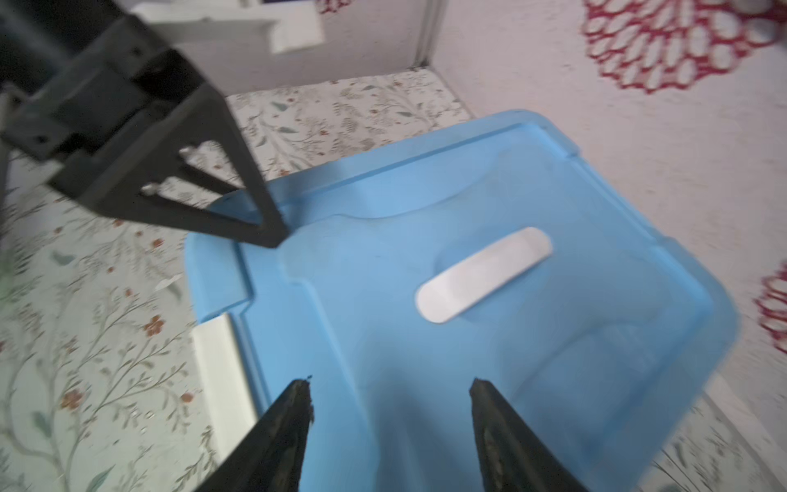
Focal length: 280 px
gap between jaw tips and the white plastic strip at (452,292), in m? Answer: 0.085 meters
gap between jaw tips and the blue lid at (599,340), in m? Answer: 0.149 meters
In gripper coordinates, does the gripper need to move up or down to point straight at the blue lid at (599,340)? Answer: down
